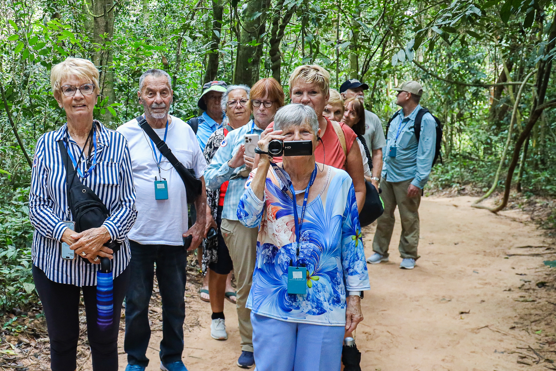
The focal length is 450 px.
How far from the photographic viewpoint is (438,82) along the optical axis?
513 inches

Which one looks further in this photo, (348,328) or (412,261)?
(412,261)

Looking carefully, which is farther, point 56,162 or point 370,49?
point 370,49

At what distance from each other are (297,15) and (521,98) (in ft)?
28.6

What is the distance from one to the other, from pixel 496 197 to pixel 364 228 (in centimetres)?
458

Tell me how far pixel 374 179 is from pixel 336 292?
3.38 m

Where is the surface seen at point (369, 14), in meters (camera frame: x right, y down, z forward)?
(1.97, -3.68, 9.70)

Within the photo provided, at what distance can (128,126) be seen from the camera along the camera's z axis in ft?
10.3

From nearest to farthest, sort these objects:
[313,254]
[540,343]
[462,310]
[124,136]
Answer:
[313,254] < [124,136] < [540,343] < [462,310]

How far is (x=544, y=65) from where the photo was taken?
6.66 metres

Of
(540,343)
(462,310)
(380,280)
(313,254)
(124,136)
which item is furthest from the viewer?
(380,280)

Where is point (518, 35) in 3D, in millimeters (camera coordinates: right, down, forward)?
(4895, -3043, 9156)

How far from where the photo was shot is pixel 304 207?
2.20 m

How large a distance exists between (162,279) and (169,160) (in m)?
0.85

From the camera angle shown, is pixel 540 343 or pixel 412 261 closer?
pixel 540 343

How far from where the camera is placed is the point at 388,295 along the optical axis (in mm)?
5207

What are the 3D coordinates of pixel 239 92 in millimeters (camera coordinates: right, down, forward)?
(-340, -818, 3973)

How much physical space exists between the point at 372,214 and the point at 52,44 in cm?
339

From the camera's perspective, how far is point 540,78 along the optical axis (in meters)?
7.04

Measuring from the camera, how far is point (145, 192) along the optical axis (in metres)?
3.04

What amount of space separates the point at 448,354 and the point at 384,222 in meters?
2.70

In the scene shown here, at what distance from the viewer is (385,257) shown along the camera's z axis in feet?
21.3

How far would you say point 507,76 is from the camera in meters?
11.3
